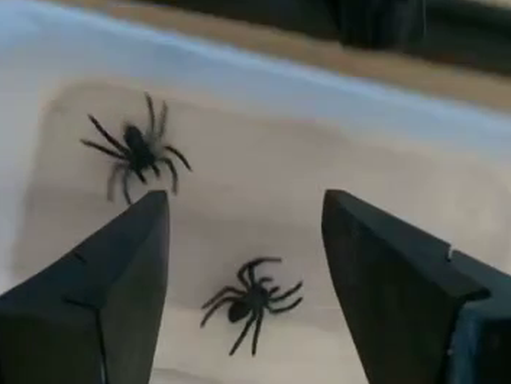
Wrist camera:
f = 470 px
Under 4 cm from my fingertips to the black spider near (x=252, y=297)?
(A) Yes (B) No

(B)

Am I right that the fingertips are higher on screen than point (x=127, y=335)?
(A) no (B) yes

(B)

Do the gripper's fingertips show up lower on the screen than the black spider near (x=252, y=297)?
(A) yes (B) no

(B)

